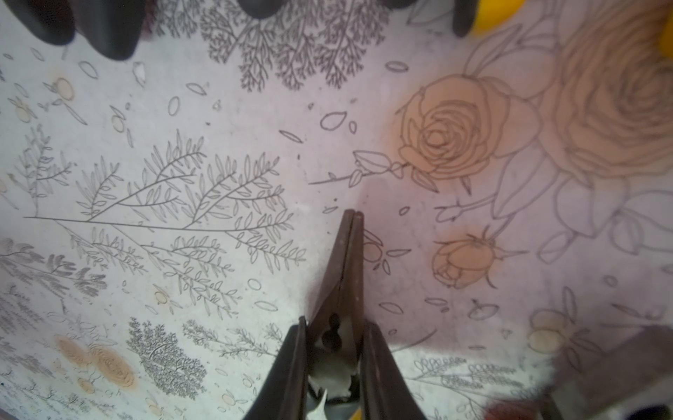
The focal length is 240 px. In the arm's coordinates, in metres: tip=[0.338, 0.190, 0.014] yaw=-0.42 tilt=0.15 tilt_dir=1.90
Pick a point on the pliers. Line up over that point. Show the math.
Pliers: pixel (335, 362)
Spot straight below the gripper: (333, 340)
Offset right in the picture ~ 0.002 m
Offset up in the picture ~ 0.000 m
Picture right, in the arm's axes = (cos(yaw), sin(yaw)) = (cos(-0.42), sin(-0.42)) = (0.913, -0.408)
Picture up, in the arm's axes = (-sin(yaw), cos(yaw)) = (0.408, 0.913)
Move = offset right * picture right + offset up * picture up = 0.002 * (0.913, -0.408) + 0.000 * (0.408, 0.913) = (0.002, -0.001) m
New position = tip + move = (0.338, 0.190) + (0.002, -0.001) = (0.340, 0.189) m
Length of the move = sqrt(0.002**2 + (-0.001)**2) = 0.002 m
Lined up already (within 0.02 m)? 0.002 < 0.02, so yes
